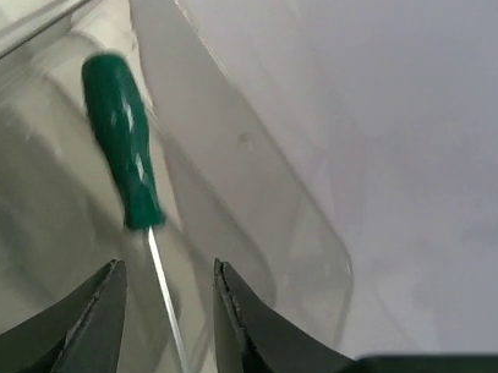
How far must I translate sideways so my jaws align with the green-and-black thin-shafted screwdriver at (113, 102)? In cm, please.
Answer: 3.3 left
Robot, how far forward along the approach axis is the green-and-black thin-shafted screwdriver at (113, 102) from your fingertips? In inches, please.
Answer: 4.6
